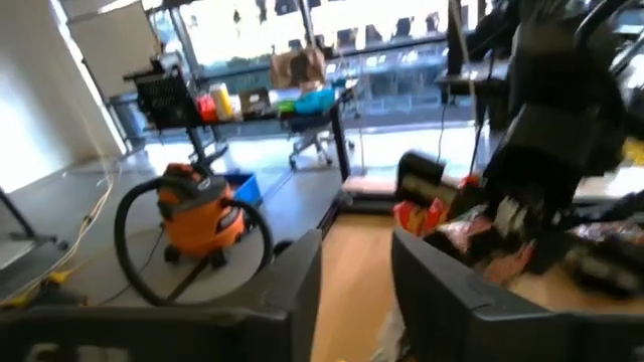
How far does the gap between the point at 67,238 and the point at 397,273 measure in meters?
3.442

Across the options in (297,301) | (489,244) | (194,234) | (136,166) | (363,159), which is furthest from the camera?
(136,166)

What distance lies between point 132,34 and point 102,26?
372 mm

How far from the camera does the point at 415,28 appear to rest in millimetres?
2958

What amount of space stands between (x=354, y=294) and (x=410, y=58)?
9.847 ft

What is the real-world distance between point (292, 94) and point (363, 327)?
208.7 cm

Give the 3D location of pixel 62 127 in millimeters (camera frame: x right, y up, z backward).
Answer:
(-3279, 714, -4032)

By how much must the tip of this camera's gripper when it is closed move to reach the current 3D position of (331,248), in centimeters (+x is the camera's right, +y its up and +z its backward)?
(0.3, -11.1, -54.6)

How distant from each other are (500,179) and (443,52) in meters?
3.138

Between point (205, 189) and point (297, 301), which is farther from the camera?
point (205, 189)

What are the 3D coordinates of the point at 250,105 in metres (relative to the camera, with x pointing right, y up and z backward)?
(-0.529, 0.560, -2.302)

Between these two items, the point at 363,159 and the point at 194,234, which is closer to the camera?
the point at 194,234

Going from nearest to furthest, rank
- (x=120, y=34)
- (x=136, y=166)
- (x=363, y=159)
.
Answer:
1. (x=363, y=159)
2. (x=120, y=34)
3. (x=136, y=166)

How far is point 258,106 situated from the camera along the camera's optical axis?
2.253 metres

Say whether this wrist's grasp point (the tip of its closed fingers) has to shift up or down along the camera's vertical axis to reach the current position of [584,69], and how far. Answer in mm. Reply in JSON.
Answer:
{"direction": "up", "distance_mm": 98}

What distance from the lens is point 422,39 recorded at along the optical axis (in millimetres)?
2990

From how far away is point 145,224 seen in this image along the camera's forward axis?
2836 mm

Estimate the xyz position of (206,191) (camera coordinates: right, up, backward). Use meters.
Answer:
(-0.746, -0.047, -2.056)

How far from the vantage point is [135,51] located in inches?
135.68

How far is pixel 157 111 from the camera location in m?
2.379

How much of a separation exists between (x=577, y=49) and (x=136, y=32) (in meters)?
4.056

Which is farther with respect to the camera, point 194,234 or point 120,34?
point 120,34

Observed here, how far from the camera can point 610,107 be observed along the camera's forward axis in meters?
0.228

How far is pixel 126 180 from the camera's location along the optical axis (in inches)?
147.93

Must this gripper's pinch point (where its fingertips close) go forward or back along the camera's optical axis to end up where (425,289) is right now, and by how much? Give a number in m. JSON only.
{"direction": "back", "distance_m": 0.032}

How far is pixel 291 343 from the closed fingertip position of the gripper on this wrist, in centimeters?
5.2

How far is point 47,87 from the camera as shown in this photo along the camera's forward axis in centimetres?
386.2
